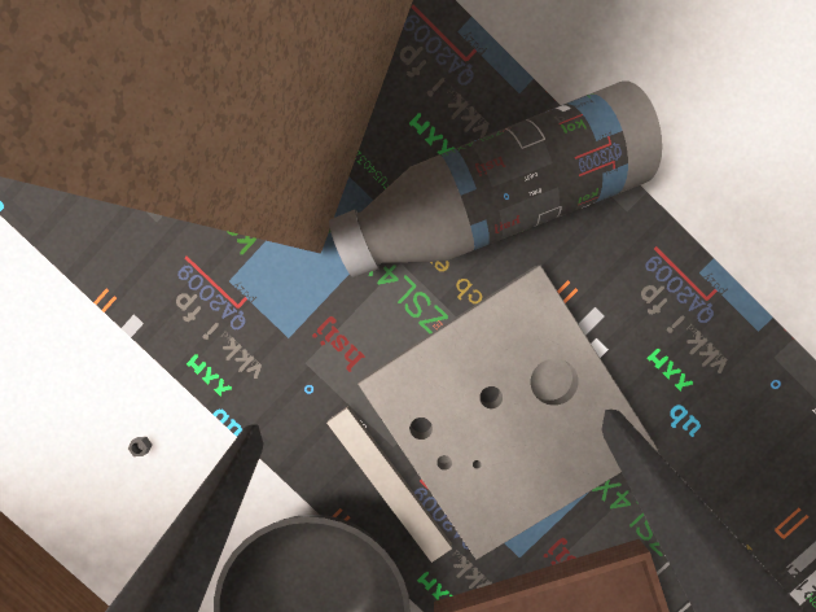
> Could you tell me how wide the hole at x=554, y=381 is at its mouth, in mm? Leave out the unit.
24
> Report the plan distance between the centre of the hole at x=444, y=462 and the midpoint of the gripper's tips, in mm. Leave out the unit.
62
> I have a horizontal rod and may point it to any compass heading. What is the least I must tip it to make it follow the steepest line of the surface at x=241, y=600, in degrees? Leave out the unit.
57
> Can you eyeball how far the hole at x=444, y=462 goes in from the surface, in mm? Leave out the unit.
8
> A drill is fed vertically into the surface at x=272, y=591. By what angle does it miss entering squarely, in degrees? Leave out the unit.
33
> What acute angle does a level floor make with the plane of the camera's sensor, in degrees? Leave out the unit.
4
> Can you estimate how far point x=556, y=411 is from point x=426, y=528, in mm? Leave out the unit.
95
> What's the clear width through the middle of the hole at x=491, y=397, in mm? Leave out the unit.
12
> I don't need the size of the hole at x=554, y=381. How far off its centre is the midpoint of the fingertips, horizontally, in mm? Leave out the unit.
67
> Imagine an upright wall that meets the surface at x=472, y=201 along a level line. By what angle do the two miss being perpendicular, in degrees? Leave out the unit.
12
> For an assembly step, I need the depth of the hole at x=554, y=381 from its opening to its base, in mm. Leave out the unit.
9
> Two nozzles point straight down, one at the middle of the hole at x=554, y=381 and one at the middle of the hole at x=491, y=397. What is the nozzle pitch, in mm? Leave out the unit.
33
